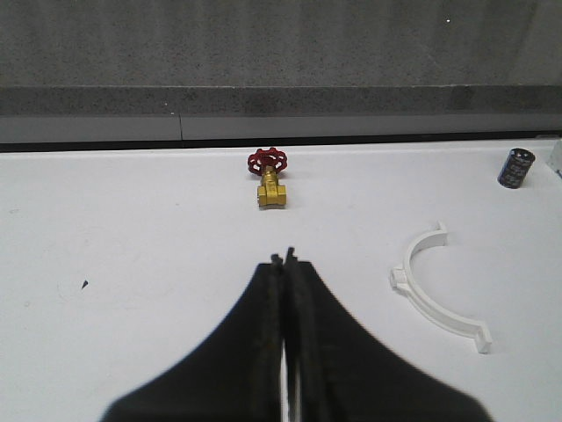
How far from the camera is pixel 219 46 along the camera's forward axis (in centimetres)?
66.0

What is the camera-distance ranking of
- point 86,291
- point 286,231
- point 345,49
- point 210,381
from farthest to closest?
1. point 345,49
2. point 286,231
3. point 86,291
4. point 210,381

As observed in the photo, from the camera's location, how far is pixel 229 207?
0.530 meters

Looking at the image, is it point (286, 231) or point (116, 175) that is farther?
point (116, 175)

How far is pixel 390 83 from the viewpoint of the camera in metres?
0.589

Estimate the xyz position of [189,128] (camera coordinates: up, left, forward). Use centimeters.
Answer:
(8.8, 13.0, 60.5)

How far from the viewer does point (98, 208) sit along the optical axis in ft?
1.691

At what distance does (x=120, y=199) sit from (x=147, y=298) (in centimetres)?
15.8

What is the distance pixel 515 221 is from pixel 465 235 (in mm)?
74

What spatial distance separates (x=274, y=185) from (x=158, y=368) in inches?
9.61

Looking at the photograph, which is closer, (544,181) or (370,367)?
(370,367)

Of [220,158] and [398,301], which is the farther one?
[220,158]

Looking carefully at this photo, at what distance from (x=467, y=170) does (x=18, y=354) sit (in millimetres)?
567

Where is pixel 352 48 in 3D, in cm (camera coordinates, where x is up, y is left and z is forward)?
(22.3, -11.1, 67.7)

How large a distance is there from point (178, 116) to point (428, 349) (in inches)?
16.25

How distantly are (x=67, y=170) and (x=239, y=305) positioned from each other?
546 millimetres

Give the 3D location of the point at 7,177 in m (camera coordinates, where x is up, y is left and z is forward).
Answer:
(0.018, 0.348, 0.552)

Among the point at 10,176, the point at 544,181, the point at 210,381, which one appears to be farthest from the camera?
the point at 544,181

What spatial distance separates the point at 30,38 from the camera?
0.636 metres

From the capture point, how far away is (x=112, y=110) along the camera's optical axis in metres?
0.562

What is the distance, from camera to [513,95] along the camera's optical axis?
61.5cm

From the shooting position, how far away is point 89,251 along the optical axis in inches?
18.31

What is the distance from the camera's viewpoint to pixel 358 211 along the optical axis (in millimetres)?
534
